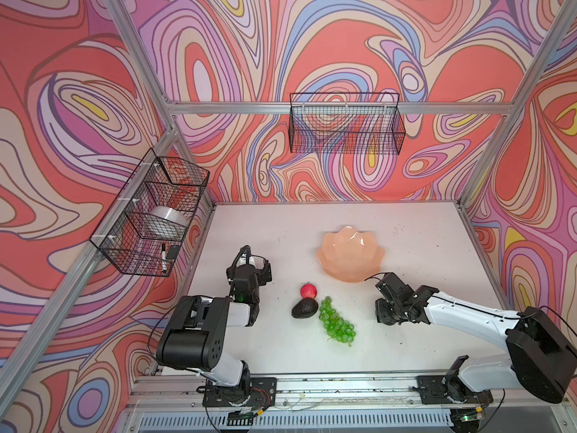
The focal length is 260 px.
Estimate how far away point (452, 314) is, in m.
0.552
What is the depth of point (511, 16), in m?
0.754
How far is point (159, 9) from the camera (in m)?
0.721
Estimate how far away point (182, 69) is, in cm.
83.7
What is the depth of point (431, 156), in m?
1.107
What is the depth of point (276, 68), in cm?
85.0
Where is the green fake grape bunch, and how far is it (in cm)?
(342, 330), 82.2 cm
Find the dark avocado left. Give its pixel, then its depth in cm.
(305, 307), 85.4 cm
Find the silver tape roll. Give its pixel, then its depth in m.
(179, 218), 0.753 m
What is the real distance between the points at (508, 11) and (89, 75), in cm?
111.6
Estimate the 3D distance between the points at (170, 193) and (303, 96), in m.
0.538
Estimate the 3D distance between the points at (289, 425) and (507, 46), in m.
1.264
